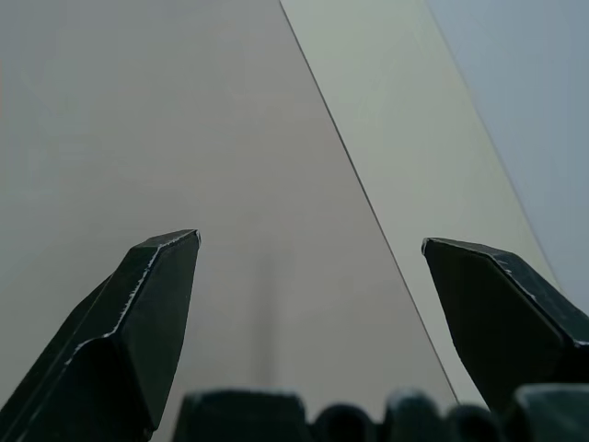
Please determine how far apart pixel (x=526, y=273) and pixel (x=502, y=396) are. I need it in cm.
2.4
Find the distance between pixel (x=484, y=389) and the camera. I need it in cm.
7.4
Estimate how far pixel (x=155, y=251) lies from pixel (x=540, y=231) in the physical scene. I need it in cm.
63.9
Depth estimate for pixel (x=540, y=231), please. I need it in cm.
55.9
